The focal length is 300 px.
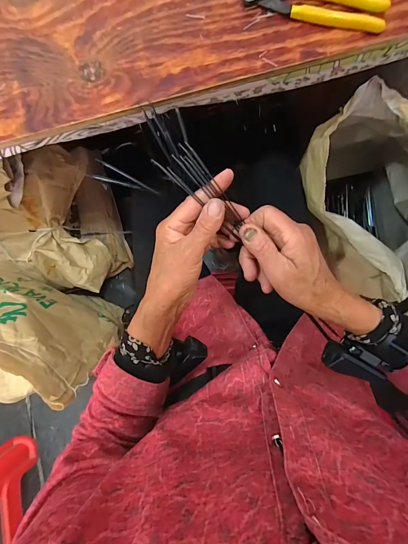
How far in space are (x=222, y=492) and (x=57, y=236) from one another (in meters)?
0.77

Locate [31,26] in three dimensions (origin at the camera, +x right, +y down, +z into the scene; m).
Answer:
(-0.222, -0.316, 0.382)

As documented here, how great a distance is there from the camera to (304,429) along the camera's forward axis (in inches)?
9.99

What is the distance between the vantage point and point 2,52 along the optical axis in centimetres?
38.4

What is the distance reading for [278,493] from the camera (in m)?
0.20

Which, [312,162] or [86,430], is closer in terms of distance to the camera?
[86,430]

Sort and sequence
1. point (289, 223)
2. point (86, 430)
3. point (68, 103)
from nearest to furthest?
1. point (289, 223)
2. point (86, 430)
3. point (68, 103)

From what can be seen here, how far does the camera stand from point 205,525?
0.640 feet

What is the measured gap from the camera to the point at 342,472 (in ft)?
0.71

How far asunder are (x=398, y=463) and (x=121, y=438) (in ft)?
0.87

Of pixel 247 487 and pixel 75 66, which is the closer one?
pixel 247 487

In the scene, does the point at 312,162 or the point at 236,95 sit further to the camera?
the point at 312,162

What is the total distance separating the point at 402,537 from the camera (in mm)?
172

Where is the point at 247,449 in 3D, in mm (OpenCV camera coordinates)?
(38, 152, 260)

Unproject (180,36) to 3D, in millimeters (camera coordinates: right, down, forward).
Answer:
(-29, -291, 369)

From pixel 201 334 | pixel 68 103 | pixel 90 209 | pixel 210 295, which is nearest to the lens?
pixel 68 103

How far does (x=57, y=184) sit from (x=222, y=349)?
59.4cm

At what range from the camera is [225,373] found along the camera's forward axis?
34.9cm

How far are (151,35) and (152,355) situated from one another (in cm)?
38.9

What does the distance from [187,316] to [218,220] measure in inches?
9.79

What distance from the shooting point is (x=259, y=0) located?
1.173 ft

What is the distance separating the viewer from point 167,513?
204mm

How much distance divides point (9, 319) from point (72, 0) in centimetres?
52.5
